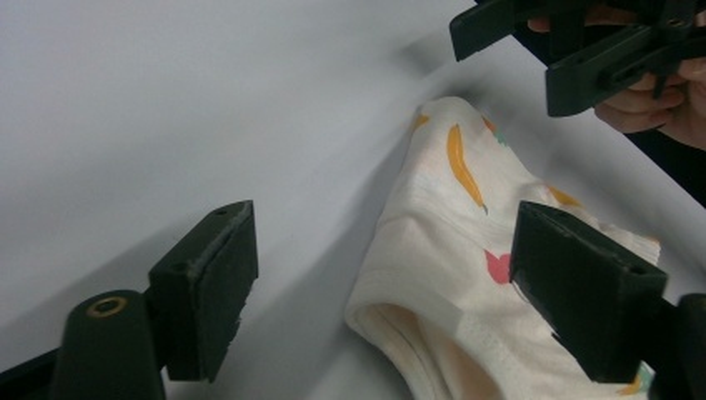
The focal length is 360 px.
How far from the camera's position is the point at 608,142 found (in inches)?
13.18

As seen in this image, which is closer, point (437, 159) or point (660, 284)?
point (660, 284)

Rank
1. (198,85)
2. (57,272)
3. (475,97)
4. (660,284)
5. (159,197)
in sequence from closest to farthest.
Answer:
(660,284), (57,272), (159,197), (198,85), (475,97)

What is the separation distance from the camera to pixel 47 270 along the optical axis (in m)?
0.09

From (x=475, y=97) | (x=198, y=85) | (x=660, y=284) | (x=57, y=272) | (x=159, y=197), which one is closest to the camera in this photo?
(x=660, y=284)

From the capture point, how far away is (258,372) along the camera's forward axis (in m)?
0.10

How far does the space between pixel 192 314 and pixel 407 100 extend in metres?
0.18

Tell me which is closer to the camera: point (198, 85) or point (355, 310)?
point (355, 310)

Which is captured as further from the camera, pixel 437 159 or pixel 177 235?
pixel 437 159

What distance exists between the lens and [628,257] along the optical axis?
0.07m

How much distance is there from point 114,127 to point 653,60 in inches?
8.96

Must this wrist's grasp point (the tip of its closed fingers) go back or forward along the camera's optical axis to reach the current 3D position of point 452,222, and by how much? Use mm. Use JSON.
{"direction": "forward", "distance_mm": 21}

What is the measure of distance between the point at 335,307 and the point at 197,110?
0.09 metres

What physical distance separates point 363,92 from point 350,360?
0.453 feet

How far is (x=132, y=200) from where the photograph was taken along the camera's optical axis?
0.372ft

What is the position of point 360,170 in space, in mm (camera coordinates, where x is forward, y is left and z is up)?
(166, -3, 13)

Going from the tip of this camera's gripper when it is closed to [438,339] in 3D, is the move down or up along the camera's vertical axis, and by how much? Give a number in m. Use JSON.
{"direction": "down", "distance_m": 0.034}

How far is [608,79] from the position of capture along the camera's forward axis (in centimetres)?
16.0

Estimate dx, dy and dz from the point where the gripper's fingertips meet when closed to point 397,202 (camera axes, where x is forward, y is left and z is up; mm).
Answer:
(21, -7, 7)

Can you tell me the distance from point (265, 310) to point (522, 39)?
0.40 m

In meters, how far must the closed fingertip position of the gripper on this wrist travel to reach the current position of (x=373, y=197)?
0.05

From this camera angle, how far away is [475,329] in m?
0.10

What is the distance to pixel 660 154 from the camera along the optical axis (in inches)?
14.73

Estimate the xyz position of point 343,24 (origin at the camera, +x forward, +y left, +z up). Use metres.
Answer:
(0.228, 0.006, 0.112)

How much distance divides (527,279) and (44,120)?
150 millimetres

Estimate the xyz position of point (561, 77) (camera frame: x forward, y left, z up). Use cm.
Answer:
(16.5, -9.6, 5.6)

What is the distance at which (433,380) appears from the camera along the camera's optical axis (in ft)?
0.38
